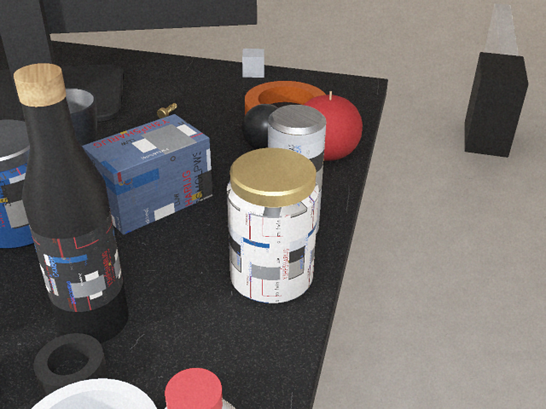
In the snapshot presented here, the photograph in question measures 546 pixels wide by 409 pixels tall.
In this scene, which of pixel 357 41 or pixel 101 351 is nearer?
pixel 101 351

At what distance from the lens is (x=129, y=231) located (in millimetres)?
640

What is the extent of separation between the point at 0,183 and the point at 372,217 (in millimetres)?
1581

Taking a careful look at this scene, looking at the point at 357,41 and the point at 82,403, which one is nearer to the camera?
the point at 82,403

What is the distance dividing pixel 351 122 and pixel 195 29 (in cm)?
284.3

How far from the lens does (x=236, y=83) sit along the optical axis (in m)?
0.930

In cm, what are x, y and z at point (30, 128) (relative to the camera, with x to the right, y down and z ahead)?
(-16.3, -5.1, 41.8)

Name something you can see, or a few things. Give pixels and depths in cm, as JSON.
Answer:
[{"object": "bottle", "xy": [68, 213], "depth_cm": 44.1}, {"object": "jar", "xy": [272, 224], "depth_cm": 50.2}]

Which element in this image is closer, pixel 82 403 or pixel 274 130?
pixel 82 403

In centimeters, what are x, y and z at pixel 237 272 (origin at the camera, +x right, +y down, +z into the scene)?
(-3.1, 6.0, 55.2)

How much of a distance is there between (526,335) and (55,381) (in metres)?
1.449

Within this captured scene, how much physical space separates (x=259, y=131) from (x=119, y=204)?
0.203 m

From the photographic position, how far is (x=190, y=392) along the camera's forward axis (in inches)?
13.04

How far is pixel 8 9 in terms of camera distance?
2.549 ft

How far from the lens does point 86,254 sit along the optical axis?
1.531ft

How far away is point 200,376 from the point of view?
34.0 cm

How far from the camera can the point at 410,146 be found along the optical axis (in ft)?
7.893

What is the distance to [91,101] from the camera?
71.2cm
